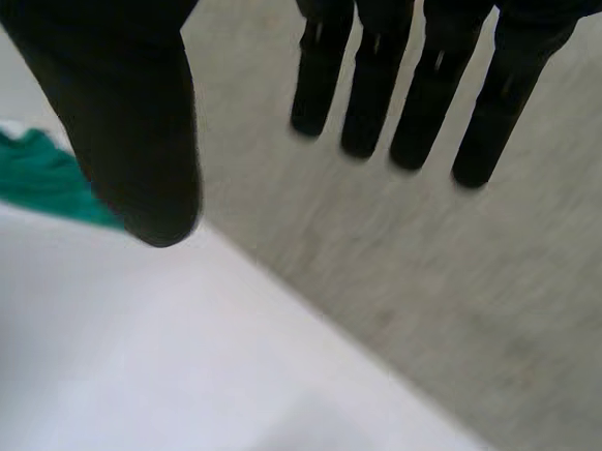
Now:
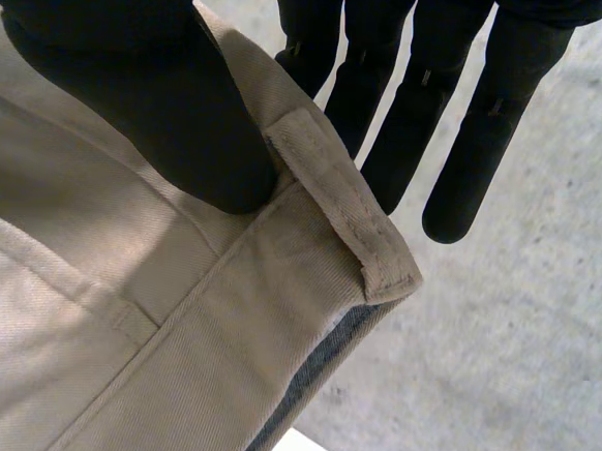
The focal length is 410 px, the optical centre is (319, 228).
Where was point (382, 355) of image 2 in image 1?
[427, 291]
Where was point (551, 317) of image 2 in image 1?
[578, 274]
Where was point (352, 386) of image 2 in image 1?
[400, 314]
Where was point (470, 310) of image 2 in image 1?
[506, 262]
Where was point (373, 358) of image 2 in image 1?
[420, 293]
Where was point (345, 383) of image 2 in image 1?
[395, 311]
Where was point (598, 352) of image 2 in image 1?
out of view
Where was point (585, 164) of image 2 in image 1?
out of view
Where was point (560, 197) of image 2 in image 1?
[600, 169]
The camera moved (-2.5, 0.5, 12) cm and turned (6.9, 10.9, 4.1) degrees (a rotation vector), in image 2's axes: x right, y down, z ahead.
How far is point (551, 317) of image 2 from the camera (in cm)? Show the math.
Same point in image 1: (578, 274)
Lens distortion: small
Corrected for the turn = (578, 274) rotated by (-6.9, -10.9, -4.1) degrees = (487, 304)
Shift in x = 487 − 551 = -64 px
Pixels from centre = 487 − 319 = 168 px
Depth = (focal length × move right − pixels from centre × move ahead) / shift = (410 × (-2.5) − 168 × 12) / (-64) = (-1025 − 2016) / (-64) = -3041 / (-64) = 47.5 cm
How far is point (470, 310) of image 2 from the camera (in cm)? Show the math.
Same point in image 1: (506, 262)
Lens distortion: small
Corrected for the turn = (506, 262) rotated by (-6.9, -10.9, -4.1) degrees = (424, 298)
Shift in x = 424 − 470 = -46 px
Pixels from centre = 424 − 319 = 105 px
Depth = (focal length × move right − pixels from centre × move ahead) / shift = (410 × (-2.5) − 105 × 12) / (-46) = (-1025 − 1260) / (-46) = -2285 / (-46) = 49.7 cm
